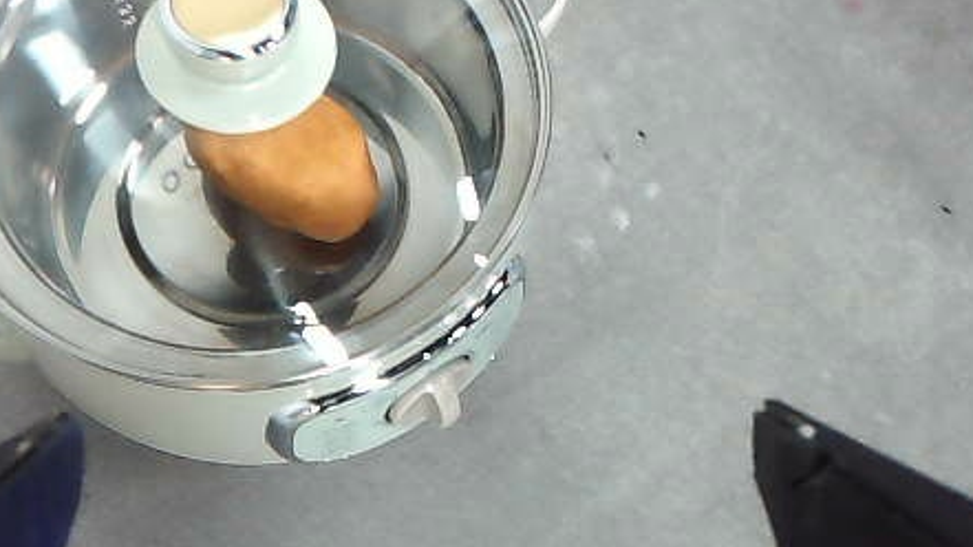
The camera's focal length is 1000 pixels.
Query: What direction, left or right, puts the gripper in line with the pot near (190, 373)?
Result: left
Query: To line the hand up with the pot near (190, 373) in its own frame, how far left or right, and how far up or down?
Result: left: 7.9 cm; down: 9.3 cm
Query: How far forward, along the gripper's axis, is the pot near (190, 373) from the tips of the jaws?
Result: 19.2 cm
